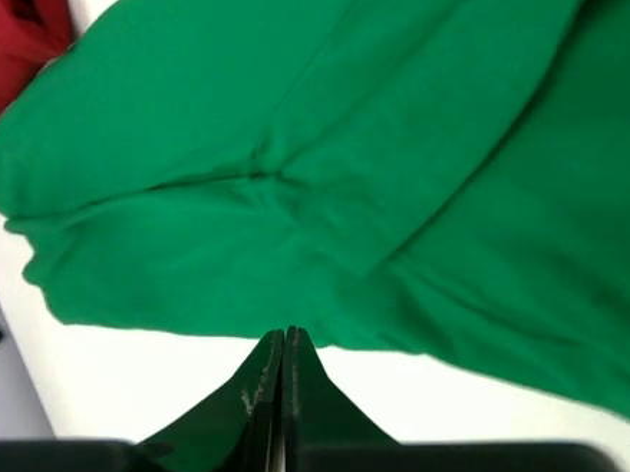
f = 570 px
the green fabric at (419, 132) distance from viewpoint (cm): 21.6
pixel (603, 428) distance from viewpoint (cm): 21.6
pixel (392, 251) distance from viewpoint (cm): 24.5
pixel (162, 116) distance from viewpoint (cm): 32.7
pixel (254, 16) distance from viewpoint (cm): 25.4
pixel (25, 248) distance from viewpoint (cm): 59.1
